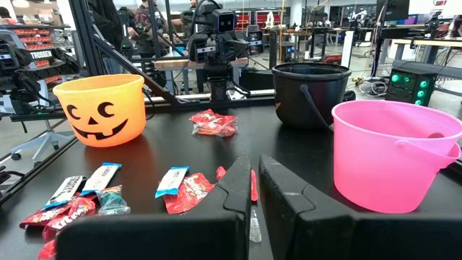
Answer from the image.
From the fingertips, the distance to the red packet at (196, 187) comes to twenty-seven centimetres.
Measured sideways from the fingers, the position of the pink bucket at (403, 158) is eighteen centimetres right.
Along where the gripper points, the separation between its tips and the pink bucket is thirteen centimetres.
